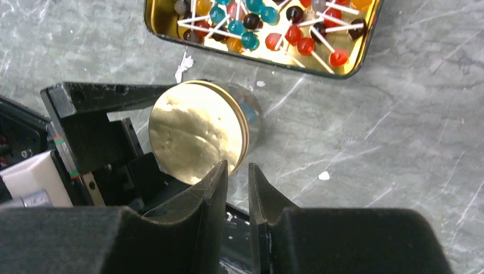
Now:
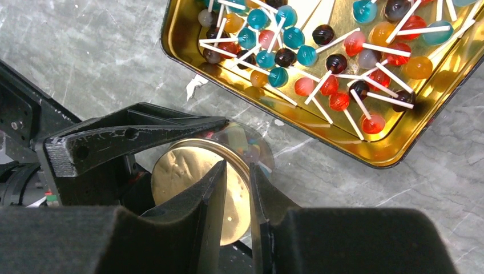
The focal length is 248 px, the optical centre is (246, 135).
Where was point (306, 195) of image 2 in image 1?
[300, 146]
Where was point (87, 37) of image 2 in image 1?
[83, 55]
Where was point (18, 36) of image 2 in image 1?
[23, 72]
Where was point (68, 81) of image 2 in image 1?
hidden
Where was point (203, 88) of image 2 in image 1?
[189, 72]
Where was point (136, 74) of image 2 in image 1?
[129, 76]
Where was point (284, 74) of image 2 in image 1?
[254, 36]
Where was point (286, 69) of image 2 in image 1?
[256, 33]
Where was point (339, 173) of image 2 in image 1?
[325, 115]
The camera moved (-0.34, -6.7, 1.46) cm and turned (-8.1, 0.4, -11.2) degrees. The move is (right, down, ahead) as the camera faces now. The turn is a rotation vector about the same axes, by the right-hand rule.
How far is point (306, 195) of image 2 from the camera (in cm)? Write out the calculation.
Same point in image 1: (300, 146)
Lens distortion: small
With the camera's turn undone = (300, 146) rotated by (8.1, -0.4, 11.2) degrees = (298, 121)
Parallax in y = 121 - 195 = -74 px
Pixels from centre = 121 - 135 = -14 px
Depth = (focal length * move down - pixels from centre * move ahead) / parallax = (248 * (-6.7) - (-14) * 1.46) / (-74) = (-1661.6 - (-20.44)) / (-74) = -1641.16 / (-74) = 22.2 cm
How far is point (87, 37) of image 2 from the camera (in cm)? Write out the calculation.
Same point in image 1: (83, 55)
Lens distortion: small
With the camera's turn undone = (83, 55) rotated by (8.1, -0.4, 11.2) degrees = (93, -20)
Parallax in y = -20 - 37 = -57 px
Pixels from centre = -20 - 135 = -155 px
Depth = (focal length * move down - pixels from centre * move ahead) / parallax = (248 * (-6.7) - (-155) * 1.46) / (-57) = (-1661.6 - (-226.3)) / (-57) = -1435.3 / (-57) = 25.2 cm
